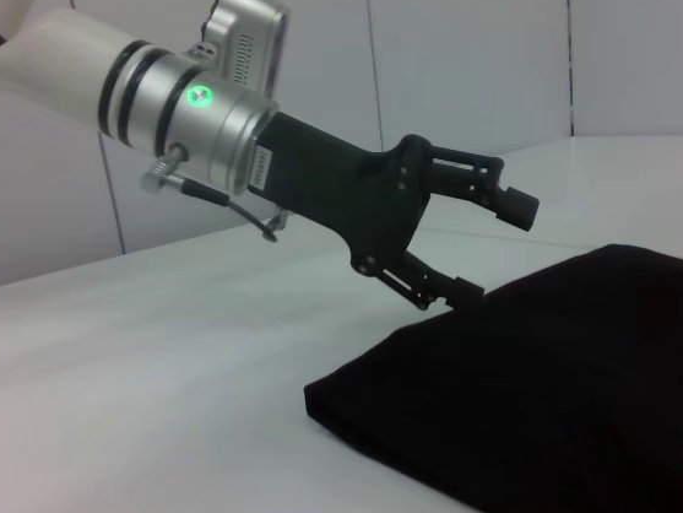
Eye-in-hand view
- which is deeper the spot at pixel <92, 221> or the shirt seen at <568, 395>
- The spot at pixel <92, 221>
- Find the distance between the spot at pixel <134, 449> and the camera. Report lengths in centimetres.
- Approx. 37.8 centimetres
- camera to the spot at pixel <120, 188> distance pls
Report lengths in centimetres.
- Approx. 87.4 centimetres
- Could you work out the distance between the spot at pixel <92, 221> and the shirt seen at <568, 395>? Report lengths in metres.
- Approx. 0.648 metres
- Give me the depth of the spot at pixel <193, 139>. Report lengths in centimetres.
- Approx. 41.3 centimetres
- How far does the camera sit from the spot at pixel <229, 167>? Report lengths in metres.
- Approx. 0.416 metres
